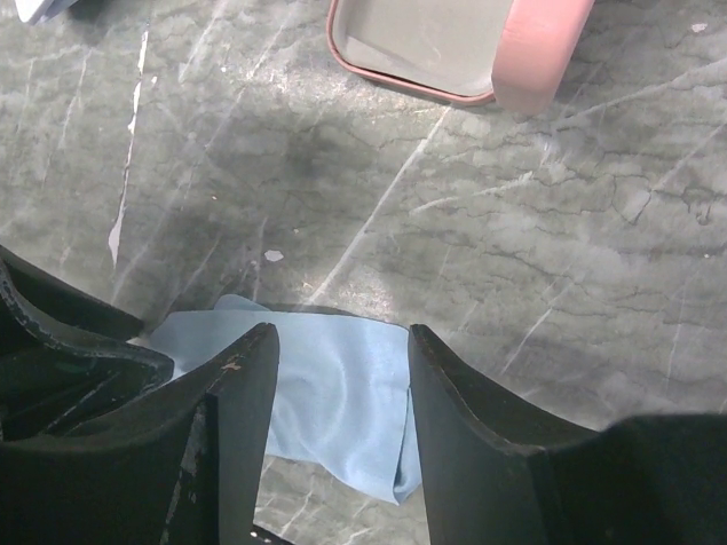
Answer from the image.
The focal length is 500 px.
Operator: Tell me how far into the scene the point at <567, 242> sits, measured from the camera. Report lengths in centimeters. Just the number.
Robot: 17.9
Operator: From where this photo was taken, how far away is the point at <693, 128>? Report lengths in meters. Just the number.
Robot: 0.161
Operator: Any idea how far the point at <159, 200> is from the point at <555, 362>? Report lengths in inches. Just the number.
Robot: 7.3
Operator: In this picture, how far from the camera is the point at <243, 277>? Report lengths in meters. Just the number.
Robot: 0.223
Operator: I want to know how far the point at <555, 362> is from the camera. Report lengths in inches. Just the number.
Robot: 7.3
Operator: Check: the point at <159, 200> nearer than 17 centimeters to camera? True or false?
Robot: False.
